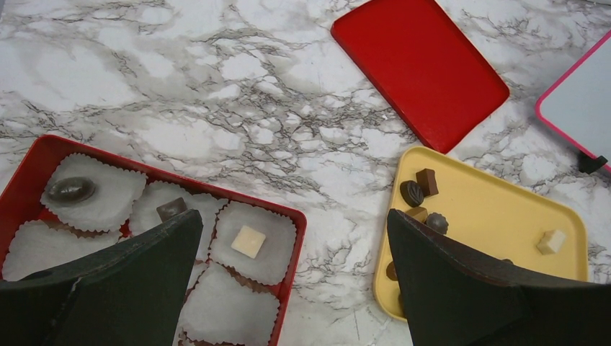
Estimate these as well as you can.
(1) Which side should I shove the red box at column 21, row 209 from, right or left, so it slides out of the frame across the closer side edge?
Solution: right
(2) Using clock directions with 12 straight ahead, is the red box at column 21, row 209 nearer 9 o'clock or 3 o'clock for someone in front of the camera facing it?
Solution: 3 o'clock
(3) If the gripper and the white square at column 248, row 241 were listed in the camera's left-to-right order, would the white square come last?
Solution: no
